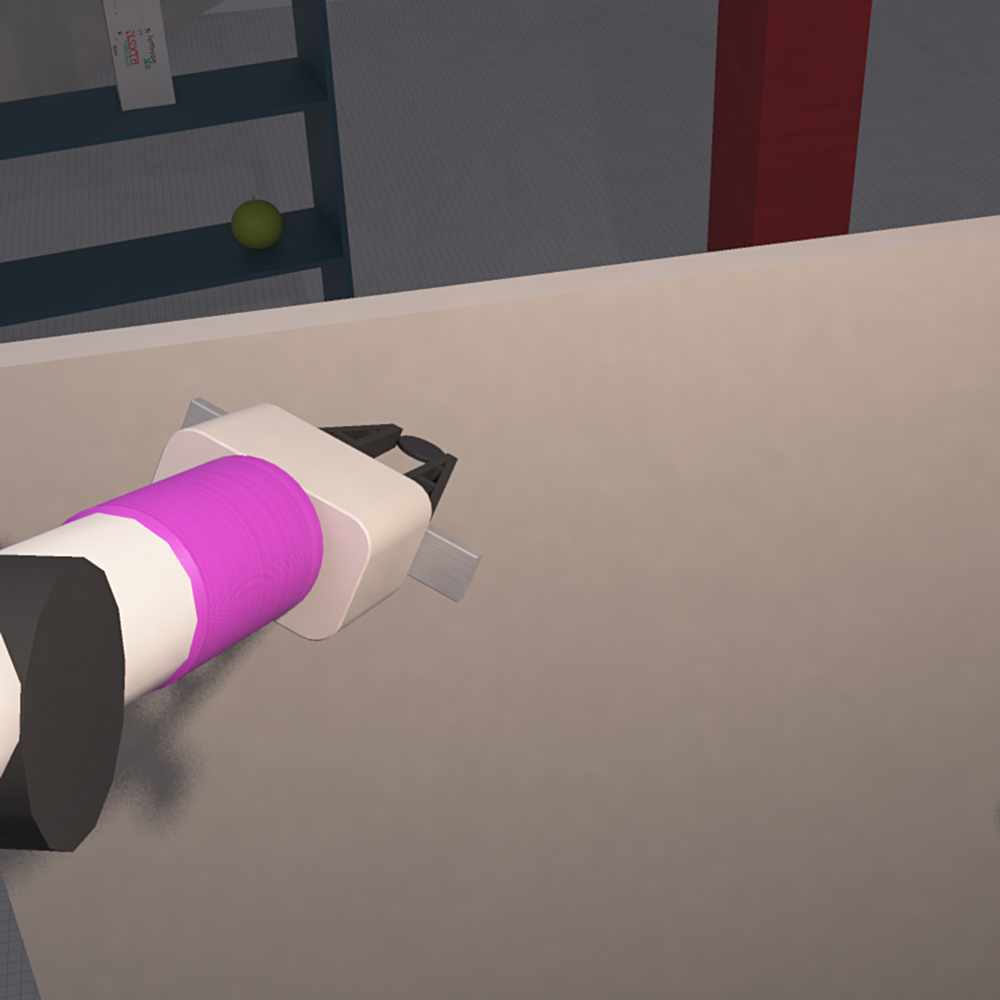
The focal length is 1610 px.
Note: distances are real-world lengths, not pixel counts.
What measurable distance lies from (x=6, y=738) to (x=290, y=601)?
6.52 inches

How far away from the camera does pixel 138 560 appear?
369 millimetres

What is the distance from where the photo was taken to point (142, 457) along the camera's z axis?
2.289ft

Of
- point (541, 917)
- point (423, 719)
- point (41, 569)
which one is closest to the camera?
point (41, 569)

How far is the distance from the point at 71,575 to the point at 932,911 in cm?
80.5

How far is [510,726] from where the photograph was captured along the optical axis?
835 mm

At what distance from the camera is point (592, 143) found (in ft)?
12.257

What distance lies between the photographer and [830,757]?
900mm

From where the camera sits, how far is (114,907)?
851mm

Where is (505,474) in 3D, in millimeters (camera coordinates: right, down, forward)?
(3, -12, 743)

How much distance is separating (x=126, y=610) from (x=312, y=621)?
10.4 cm

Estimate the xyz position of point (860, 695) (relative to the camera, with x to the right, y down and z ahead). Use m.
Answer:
(0.196, 0.106, 0.876)

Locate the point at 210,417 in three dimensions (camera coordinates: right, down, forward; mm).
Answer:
(-91, -26, 506)

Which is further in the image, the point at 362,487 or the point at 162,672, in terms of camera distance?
the point at 362,487

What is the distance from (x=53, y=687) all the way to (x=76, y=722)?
0.016m

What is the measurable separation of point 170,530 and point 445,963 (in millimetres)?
608

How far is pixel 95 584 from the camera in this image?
332 millimetres

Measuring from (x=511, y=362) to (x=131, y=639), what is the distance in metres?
0.373

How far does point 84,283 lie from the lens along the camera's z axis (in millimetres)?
2239

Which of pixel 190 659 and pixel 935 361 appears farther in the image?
pixel 935 361

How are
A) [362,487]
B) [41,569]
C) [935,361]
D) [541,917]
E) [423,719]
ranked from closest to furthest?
[41,569], [362,487], [935,361], [423,719], [541,917]

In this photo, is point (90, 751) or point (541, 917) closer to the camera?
point (90, 751)

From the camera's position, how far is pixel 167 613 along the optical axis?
372 mm
